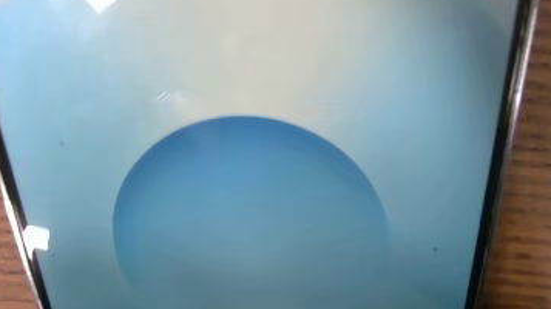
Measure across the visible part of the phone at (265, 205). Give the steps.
Physical size ≈ 7.6 cm
Endpoints: (6, 205), (496, 205)
Size in the image = 496 - 6 = 490 px
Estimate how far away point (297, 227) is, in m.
0.08
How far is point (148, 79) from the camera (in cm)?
6.8
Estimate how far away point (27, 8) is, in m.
0.06
